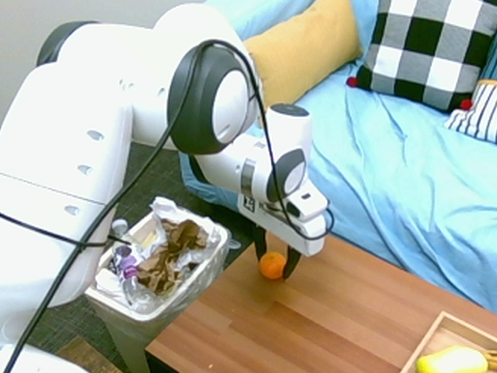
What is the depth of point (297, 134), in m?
1.00
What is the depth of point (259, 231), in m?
1.21
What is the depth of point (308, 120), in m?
1.01
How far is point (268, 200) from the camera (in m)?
0.98
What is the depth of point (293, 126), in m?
0.99
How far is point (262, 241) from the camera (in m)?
1.23
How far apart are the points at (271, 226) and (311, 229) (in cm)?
10.6
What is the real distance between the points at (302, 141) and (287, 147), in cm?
4.9
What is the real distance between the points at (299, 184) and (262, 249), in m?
0.27
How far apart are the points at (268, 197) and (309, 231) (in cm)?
13.8
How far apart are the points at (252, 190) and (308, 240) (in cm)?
17.1
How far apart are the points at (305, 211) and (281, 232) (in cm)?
10.2
